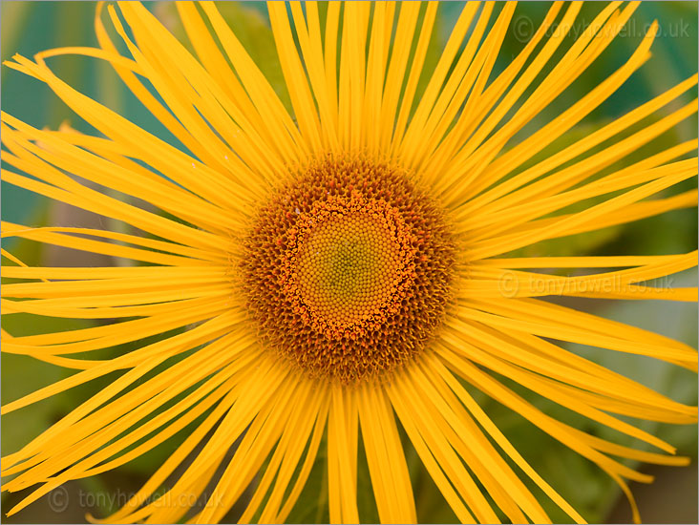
does the flower center disc at (x=347, y=270) sit further than 0.2 m away from the lens
No
Range to the spot at pixel (x=551, y=317)? Report lengths in m. Roughly is fine.
0.14 m
Checking: how far is the spot at pixel (x=348, y=64) from my camera right now? Report lengths in m. Roughly is fine.
0.15 m
How far does the camera sit from the spot at pixel (x=447, y=174)? Report lengths in m. Roughly is fine.
0.15 m
The spot at pixel (x=285, y=325) is how far from the camera? Report lengths in m. Roughly is fine.
0.15 m
